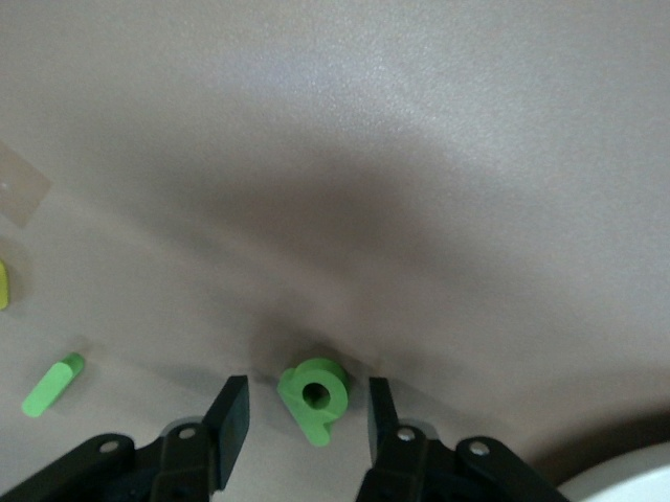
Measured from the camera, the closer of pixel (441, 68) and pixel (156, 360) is pixel (441, 68).
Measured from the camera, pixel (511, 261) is 14.3 cm away.
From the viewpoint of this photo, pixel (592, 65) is 12.5 cm away.
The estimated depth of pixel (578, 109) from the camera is 12.8 cm.
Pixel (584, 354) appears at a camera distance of 14.9 cm.
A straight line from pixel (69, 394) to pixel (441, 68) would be 19.4 cm long.
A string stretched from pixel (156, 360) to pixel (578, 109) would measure 17.8 cm.
